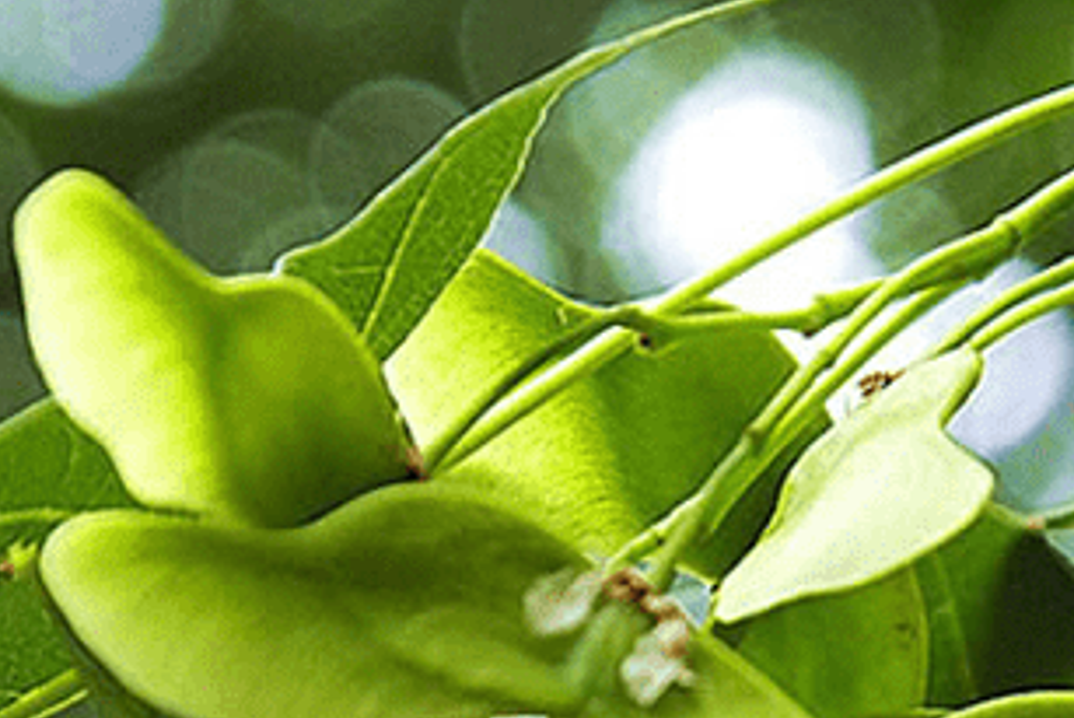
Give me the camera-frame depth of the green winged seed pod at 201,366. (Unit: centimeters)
21.0
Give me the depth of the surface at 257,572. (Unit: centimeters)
20.8
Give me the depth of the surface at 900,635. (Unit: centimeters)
28.9
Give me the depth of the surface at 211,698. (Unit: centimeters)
20.1
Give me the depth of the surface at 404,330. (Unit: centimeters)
24.4
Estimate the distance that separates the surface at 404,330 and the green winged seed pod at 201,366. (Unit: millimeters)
35
